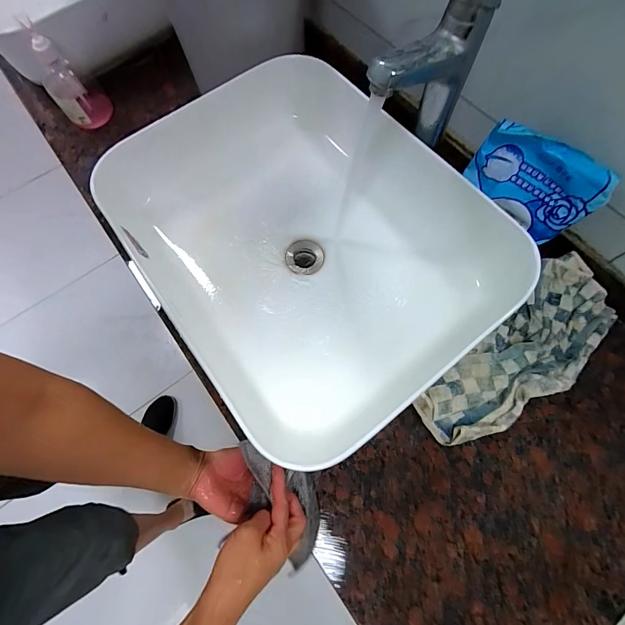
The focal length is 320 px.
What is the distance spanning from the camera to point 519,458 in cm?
42.3

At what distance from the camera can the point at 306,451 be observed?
12.83 inches

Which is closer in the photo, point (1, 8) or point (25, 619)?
point (25, 619)

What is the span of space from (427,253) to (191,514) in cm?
99.0

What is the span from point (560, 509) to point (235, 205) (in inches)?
24.72

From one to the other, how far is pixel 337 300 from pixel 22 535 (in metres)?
0.589

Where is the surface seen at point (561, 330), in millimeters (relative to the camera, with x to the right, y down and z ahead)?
(355, 26, 460)

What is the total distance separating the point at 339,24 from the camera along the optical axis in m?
0.623

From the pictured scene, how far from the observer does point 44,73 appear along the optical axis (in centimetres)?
55.6

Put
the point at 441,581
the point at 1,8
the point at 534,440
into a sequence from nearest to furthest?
the point at 441,581, the point at 534,440, the point at 1,8

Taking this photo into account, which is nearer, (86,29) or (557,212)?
(557,212)

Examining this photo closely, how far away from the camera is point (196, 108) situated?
0.492 meters

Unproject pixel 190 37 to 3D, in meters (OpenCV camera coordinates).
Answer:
(-0.193, -0.436, 0.514)

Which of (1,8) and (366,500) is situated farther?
(1,8)

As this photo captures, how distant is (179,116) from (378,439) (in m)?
0.551

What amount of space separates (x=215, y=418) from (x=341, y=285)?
897mm

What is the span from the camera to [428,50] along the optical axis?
1.113 feet

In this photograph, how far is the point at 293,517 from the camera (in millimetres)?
380

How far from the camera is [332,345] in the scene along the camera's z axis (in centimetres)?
45.3

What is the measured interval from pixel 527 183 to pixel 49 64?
30.20 inches

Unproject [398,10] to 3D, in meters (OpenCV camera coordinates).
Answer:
(0.144, -0.509, 0.544)

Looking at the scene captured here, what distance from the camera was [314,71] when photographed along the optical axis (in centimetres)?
49.3

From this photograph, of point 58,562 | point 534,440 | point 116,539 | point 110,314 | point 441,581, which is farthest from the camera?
point 110,314
